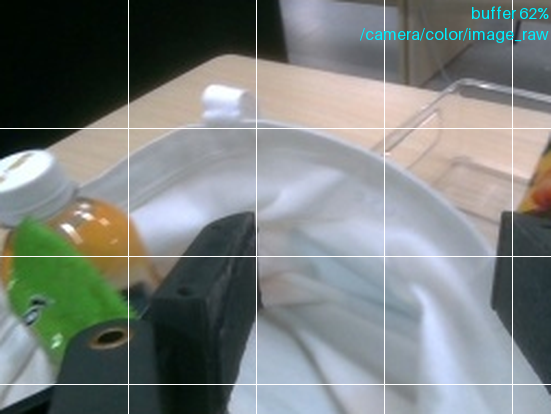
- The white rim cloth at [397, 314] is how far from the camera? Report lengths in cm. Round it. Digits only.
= 28
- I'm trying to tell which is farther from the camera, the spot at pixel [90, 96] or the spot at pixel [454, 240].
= spot at pixel [90, 96]
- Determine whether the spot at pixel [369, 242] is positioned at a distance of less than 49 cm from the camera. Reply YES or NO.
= YES
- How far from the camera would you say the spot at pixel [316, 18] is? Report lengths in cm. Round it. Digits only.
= 257
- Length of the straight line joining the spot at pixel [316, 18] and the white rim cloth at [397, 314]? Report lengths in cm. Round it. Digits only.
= 254
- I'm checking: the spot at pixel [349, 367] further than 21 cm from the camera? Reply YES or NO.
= YES
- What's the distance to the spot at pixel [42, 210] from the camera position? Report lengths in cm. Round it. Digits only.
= 20
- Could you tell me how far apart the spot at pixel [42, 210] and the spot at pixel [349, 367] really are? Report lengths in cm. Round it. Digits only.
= 18
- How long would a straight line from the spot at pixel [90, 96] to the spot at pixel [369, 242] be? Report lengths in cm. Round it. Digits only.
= 127
